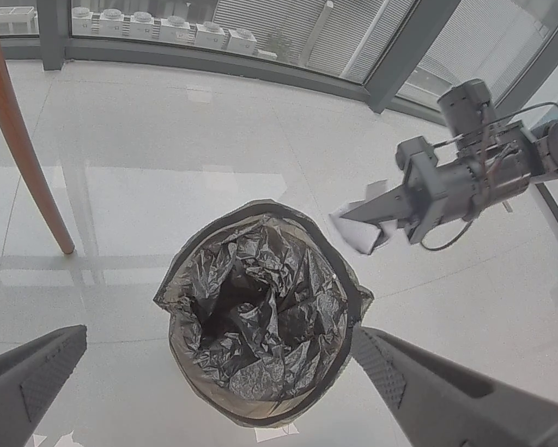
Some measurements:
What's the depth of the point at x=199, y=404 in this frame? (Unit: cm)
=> 46.2 centimeters
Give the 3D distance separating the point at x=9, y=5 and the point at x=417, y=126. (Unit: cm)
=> 204.5 centimeters
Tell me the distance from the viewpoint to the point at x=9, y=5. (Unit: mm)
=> 501 millimeters
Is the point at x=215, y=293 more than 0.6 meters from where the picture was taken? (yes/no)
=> no
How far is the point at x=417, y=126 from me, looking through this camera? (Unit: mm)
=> 1594 millimeters
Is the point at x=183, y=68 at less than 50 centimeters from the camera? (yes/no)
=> no
